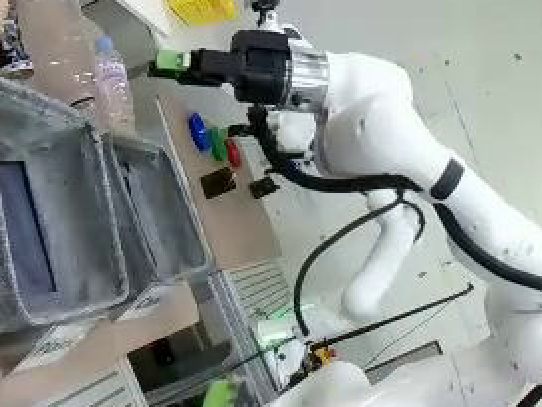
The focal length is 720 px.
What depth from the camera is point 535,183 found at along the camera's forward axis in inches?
131.00

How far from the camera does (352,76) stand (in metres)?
0.840

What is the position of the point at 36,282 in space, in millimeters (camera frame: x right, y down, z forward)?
(-250, 83, 737)

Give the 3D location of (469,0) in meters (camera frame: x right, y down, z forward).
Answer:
(0.970, -1.018, 3.405)

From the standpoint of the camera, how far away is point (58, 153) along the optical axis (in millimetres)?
807

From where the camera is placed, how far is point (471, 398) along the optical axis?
2.932 ft

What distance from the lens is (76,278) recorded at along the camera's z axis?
2.679ft

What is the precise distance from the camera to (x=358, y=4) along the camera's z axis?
11.322 feet

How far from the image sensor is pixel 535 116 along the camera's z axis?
10.984ft

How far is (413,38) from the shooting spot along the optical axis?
3426 mm

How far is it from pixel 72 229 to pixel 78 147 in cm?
9.4

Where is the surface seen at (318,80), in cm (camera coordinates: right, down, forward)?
(5.3, -14.3, 82.8)

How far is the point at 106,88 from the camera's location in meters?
1.141
